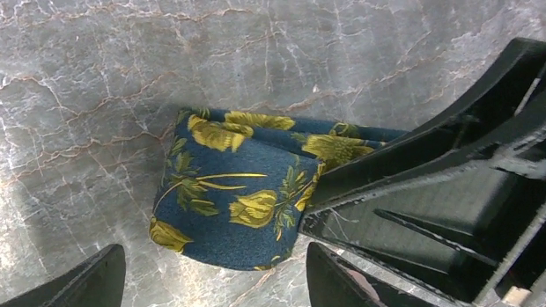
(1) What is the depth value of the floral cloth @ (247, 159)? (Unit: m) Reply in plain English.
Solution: Looking through the camera, the floral cloth is about 0.151 meters away.
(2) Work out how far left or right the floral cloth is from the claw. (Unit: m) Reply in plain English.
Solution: The lateral shift required before the jaws line up with the floral cloth is 0.014 meters right.
